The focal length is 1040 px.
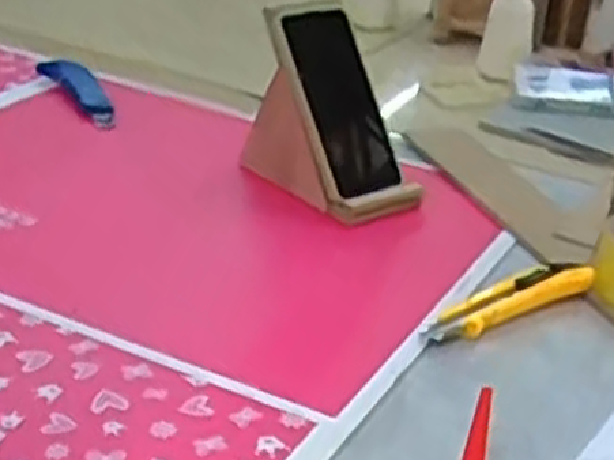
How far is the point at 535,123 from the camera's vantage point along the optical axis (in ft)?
3.711

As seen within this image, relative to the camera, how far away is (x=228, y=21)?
1.327 m

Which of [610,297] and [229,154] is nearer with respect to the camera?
[610,297]

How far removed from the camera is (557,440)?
0.630 meters

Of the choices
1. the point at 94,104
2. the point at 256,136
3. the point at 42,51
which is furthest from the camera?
the point at 42,51

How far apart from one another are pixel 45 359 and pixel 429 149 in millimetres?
515

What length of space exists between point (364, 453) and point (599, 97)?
27.01 inches

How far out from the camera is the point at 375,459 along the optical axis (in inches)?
23.44

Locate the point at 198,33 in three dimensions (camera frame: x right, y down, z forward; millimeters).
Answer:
(-137, -248, 1323)

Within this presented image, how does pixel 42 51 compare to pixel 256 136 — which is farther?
pixel 42 51

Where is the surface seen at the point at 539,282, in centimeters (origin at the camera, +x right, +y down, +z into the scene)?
(17.2, 3.9, 76.3)

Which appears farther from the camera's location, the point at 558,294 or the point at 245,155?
the point at 245,155

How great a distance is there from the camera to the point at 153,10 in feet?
4.468

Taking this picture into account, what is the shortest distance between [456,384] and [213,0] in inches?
33.65

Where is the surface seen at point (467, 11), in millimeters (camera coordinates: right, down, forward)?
(228, -310, 1479)

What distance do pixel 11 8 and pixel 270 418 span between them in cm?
88.9

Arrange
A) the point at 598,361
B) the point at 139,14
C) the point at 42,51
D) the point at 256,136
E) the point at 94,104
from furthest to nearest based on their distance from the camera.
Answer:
the point at 139,14 > the point at 42,51 > the point at 94,104 > the point at 256,136 > the point at 598,361

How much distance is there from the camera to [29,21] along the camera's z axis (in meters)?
1.336

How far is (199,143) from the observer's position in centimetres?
103.6

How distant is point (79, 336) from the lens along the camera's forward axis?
68.3 centimetres

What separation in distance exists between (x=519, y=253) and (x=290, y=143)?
218 mm

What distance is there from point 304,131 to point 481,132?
0.281 meters

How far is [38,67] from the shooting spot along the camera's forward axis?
114.1 centimetres
